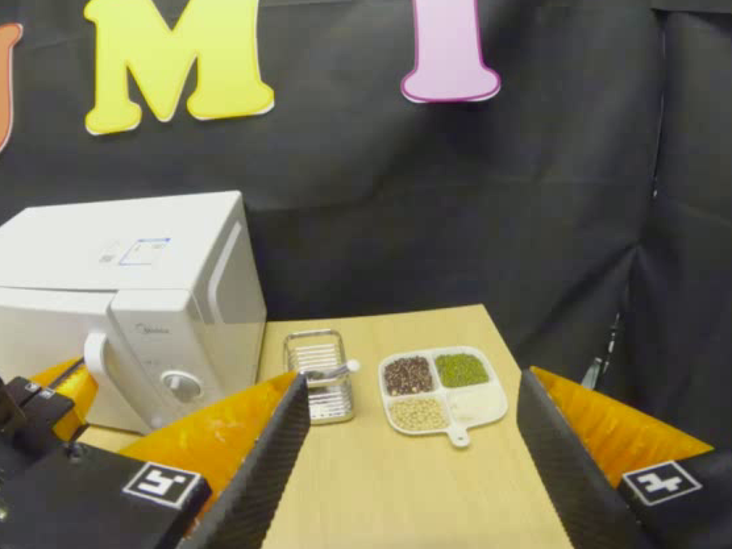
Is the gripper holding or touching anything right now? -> No, nothing that can be seen.
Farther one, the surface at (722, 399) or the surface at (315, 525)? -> the surface at (722, 399)
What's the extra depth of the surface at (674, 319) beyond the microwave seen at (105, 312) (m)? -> about 0.374 m
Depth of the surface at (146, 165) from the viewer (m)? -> about 0.686 m
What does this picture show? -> A light wooden table against a black cloth backdrop holds a white microwave, a metal wire rack and a divided white dish of grains and beans, with gripper fingers in the foreground and colourful letters hanging above.
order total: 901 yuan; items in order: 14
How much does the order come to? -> The order comes to 901 yuan.
